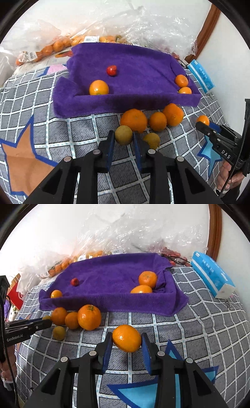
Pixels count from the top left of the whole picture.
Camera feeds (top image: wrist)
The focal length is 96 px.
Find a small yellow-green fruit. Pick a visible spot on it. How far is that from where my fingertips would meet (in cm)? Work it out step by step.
Where the fingertips would meet: at (123, 134), depth ≈ 13.1 cm
Small yellow-green fruit: at (123, 136), depth ≈ 10.9 cm
Ahead = object depth − fingertip depth = 10.9 − 13.1 = -2.2 cm
Right of the fingertips ≈ 0.0 cm
Down from the fingertips ≈ -0.2 cm
Total distance = √(ahead² + right² + down²) = √((-2.2)² + 0.0² + (-0.2)²) = 2.2 cm
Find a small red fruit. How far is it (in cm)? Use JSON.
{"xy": [111, 70], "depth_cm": 18.9}
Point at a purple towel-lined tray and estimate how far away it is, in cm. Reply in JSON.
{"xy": [140, 100], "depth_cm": 15.3}
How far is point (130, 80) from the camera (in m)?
0.211
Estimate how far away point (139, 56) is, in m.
0.281
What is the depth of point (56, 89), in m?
0.110
